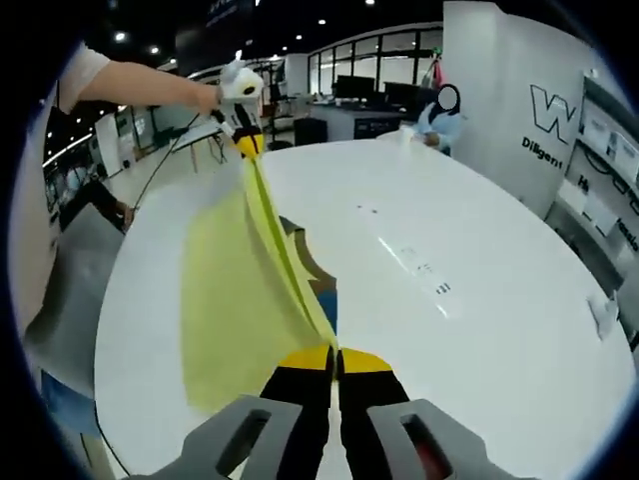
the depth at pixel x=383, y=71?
approximately 299.0 centimetres
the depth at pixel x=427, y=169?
approximately 59.9 centimetres
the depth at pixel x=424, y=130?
approximately 157.2 centimetres
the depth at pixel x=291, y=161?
approximately 61.2 centimetres
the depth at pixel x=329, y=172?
approximately 54.3 centimetres
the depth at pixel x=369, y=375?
approximately 7.5 centimetres
